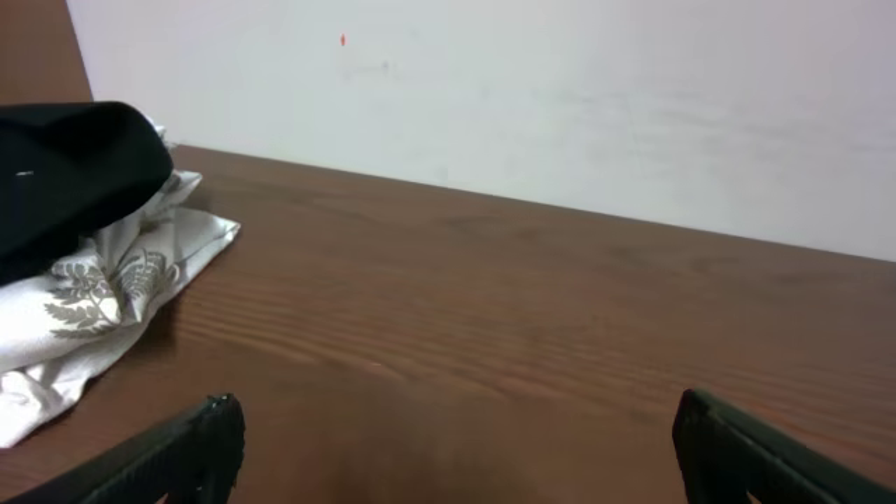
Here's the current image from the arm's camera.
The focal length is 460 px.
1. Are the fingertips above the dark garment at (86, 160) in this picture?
no
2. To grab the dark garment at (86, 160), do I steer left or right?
left
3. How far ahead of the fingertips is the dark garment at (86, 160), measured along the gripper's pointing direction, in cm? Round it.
approximately 21 centimeters
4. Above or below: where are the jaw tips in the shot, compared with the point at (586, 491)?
above
